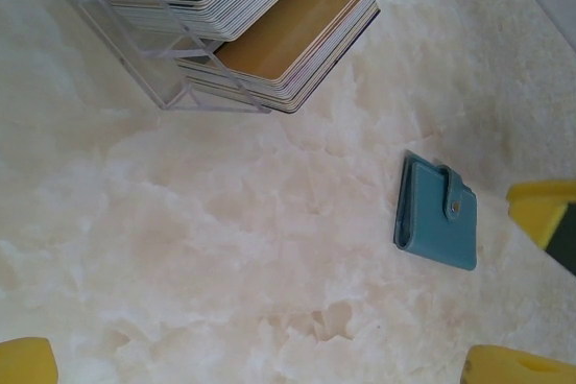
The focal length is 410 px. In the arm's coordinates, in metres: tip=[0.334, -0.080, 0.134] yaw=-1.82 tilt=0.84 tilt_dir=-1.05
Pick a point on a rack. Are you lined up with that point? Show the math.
Rack: at (148, 54)
Spot straight below the gripper: (94, 303)
Offset right in the picture ≈ 0.019 m
Offset up in the picture ≈ 0.123 m
Picture right, in the arm's axes = (cos(yaw), sin(yaw)) = (cos(-1.82), sin(-1.82)) = (-0.247, -0.969)
Picture up, in the arm's axes = (-sin(yaw), cos(yaw)) = (0.969, -0.247)
Move = offset right × picture right + offset up × picture up = 0.019 × (-0.247, -0.969) + 0.123 × (0.969, -0.247) = (0.114, -0.049) m
Target = tip + move = (0.334, -0.080) + (0.114, -0.049) = (0.448, -0.129) m
Length of the move = √(0.114² + (-0.049)²) = 0.124 m
Lined up (within 0.02 m)? 0.124 ≥ 0.02, so no
